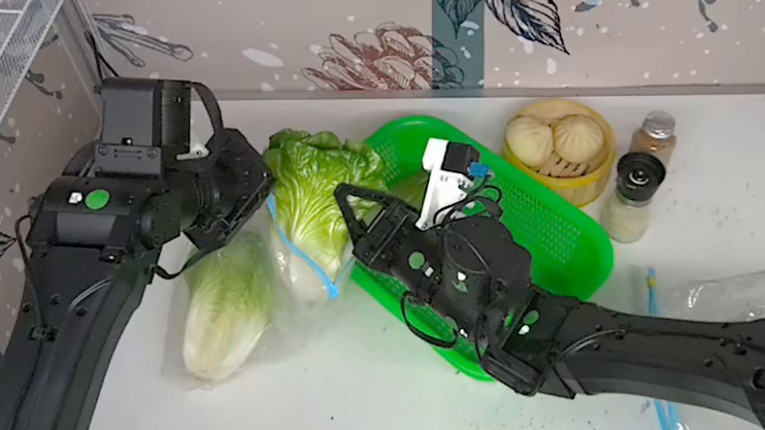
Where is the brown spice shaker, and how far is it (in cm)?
(657, 136), 104.0 cm
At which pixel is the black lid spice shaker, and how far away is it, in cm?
(640, 172), 98.4 cm
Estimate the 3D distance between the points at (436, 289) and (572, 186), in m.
0.450
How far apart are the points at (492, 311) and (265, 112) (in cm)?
73.8
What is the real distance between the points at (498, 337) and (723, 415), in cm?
18.9
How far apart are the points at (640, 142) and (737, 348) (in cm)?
56.9
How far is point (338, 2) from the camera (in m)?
1.163
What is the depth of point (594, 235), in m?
0.953
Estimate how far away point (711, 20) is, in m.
1.209
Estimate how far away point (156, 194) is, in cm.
53.1
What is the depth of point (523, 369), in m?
0.633
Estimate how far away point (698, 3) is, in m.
1.186
